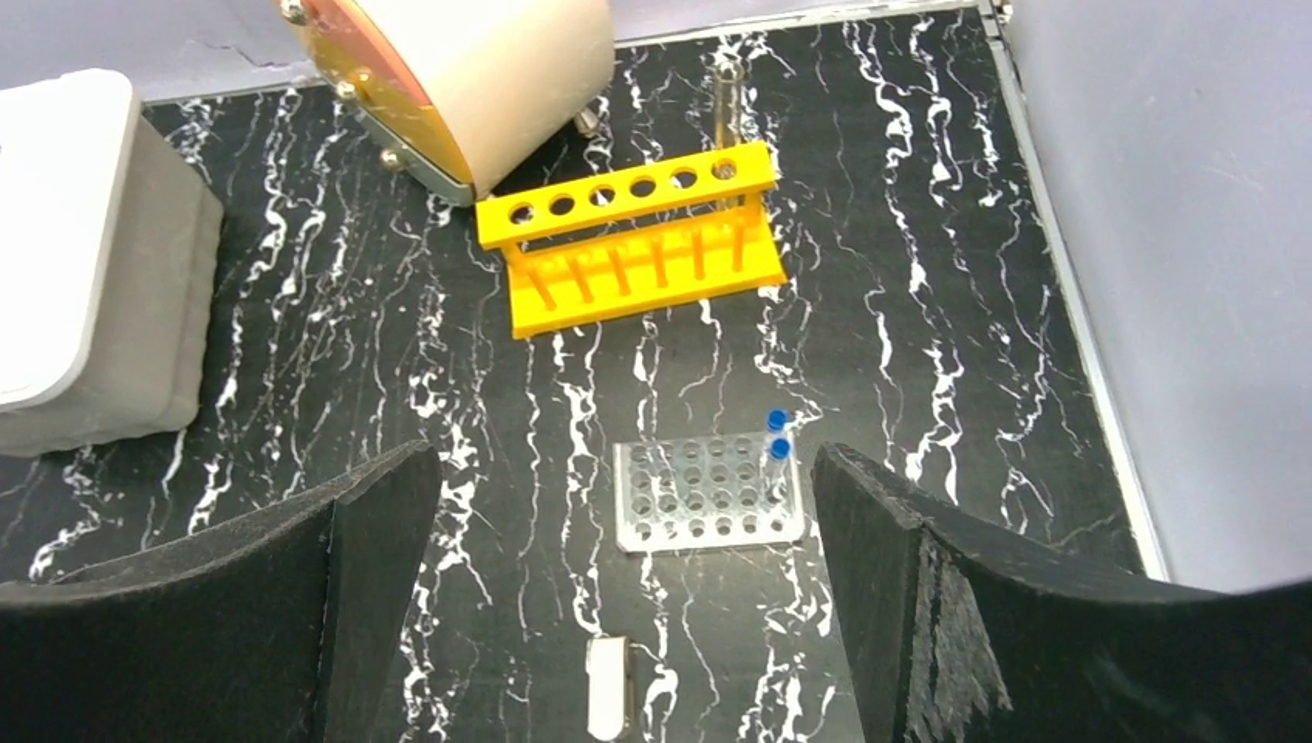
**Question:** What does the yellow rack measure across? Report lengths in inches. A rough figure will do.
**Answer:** 4 in

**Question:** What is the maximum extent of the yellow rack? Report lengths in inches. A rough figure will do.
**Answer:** 9 in

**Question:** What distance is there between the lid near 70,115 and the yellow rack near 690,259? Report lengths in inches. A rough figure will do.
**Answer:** 20 in

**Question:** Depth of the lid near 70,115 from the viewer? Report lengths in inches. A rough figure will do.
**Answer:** 21 in

